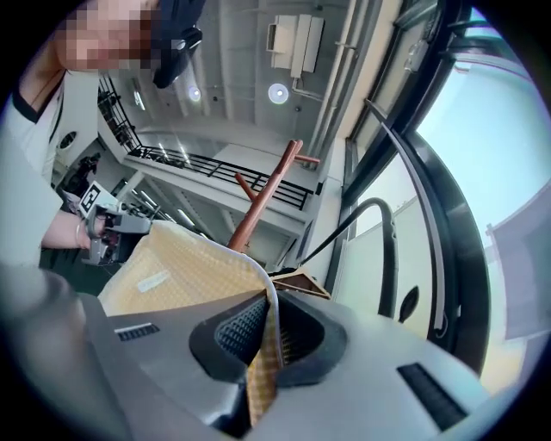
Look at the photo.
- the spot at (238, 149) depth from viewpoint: 400.6 centimetres
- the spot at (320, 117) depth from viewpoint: 248.1 centimetres
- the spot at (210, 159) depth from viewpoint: 357.0 centimetres
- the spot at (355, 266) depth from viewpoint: 93.2 centimetres
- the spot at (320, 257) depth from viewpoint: 119.3 centimetres
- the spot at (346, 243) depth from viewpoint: 122.2 centimetres
